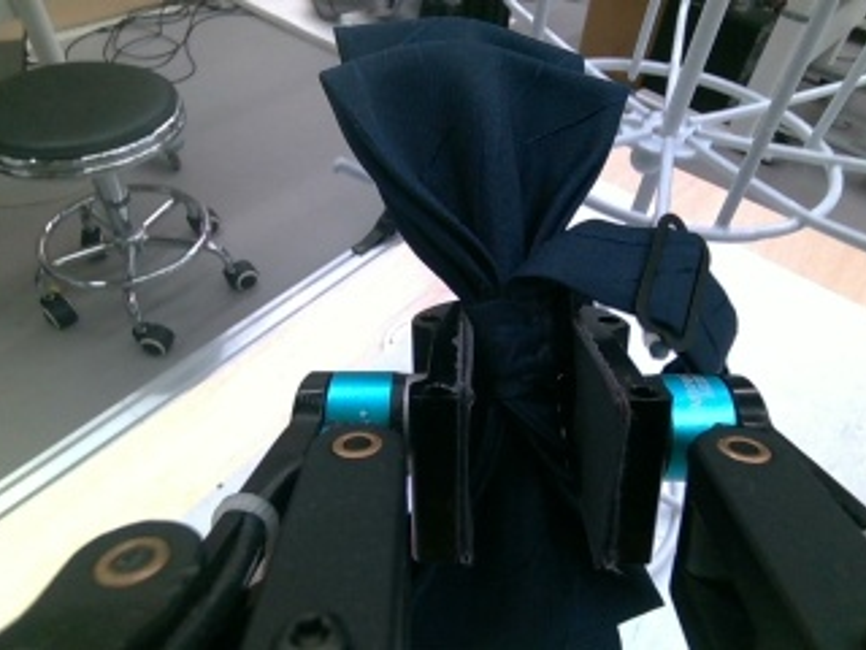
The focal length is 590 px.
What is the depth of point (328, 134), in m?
1.72
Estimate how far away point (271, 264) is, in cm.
133.4
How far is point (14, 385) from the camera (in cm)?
106.1
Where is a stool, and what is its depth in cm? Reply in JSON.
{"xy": [79, 117], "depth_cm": 90.9}
